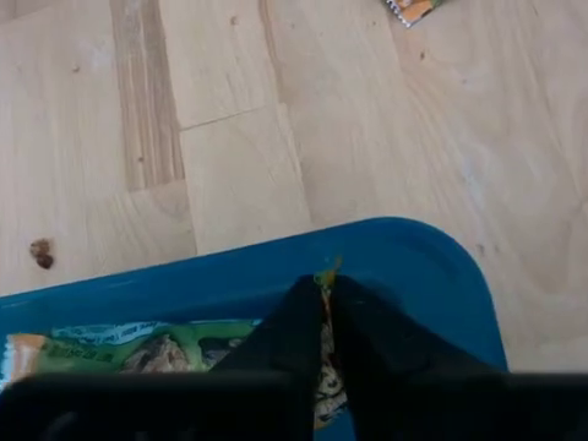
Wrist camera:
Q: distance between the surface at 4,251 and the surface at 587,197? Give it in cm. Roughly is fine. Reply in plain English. Around 24 cm.
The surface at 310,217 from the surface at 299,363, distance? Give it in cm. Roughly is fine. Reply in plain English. About 10 cm.
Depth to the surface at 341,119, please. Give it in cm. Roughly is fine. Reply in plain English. The camera is 16 cm from the surface at 341,119.
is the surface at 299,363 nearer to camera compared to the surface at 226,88 Yes
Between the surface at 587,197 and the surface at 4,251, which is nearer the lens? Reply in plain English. Closer: the surface at 587,197
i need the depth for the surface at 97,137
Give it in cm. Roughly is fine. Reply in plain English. 18 cm from the camera.
